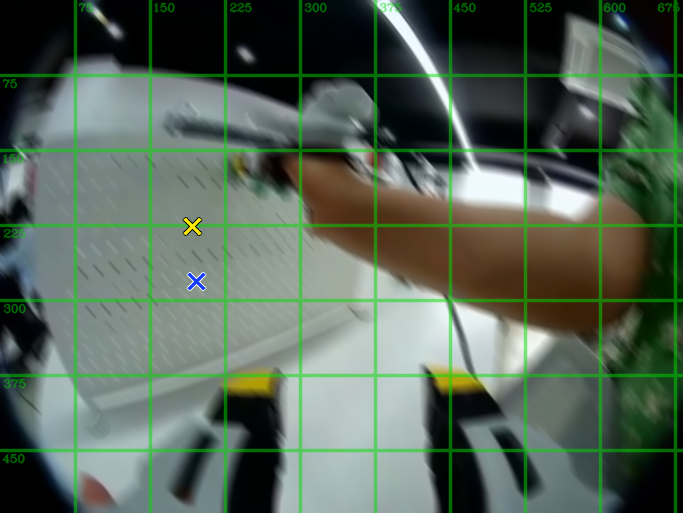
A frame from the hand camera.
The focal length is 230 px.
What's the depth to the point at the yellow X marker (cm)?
I'd say 27.3cm.

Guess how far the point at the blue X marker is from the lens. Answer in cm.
The depth is 29.1cm.

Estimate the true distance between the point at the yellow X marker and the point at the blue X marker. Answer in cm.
I get 8.0cm.

